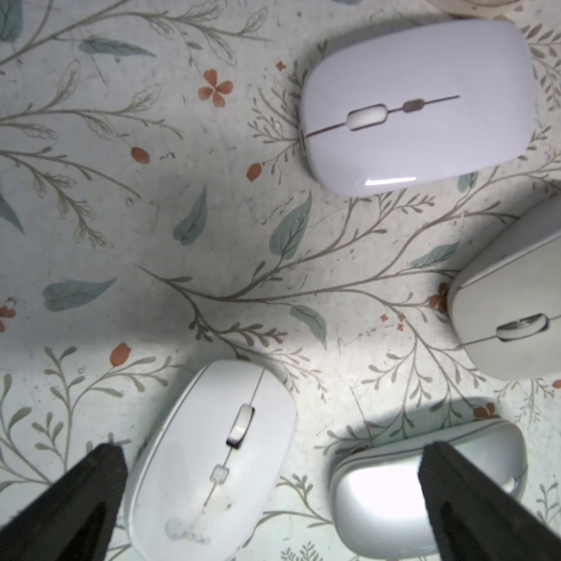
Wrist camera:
Measured against the claw, the white mouse at [420, 110] lies right.
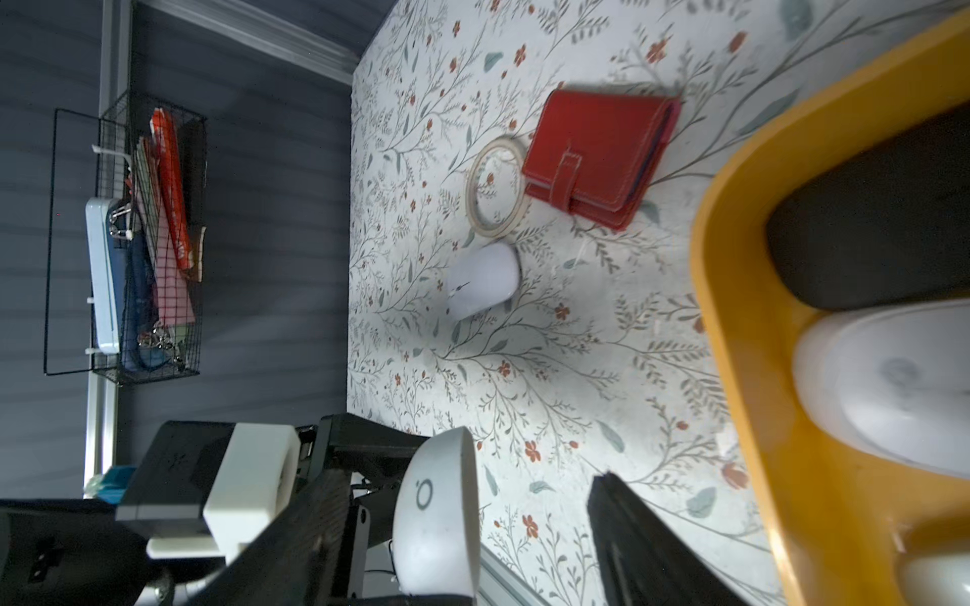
Measured against the claw, the white mouse at [483, 276] lies right.
